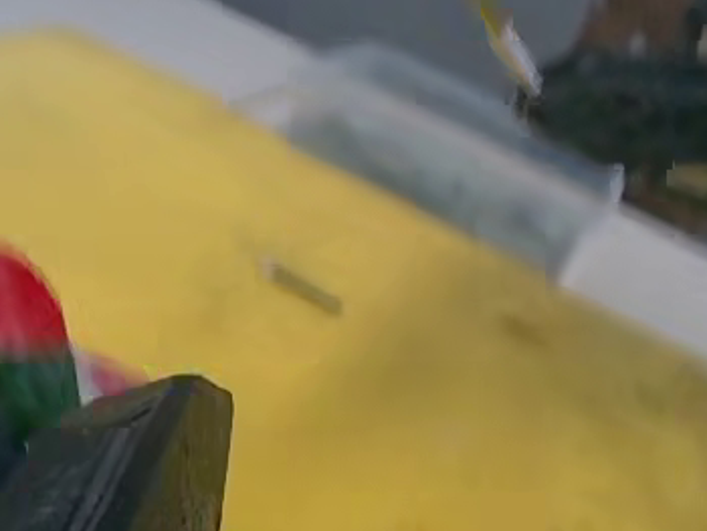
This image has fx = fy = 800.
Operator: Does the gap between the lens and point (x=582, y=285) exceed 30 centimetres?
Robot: yes
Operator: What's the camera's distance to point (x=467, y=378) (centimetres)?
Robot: 36 centimetres
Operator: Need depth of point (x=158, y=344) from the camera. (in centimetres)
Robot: 31 centimetres
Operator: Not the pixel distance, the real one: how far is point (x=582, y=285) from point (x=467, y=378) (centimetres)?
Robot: 19 centimetres
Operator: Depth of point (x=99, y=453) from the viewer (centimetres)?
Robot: 7 centimetres
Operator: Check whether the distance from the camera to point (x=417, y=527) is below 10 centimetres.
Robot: no
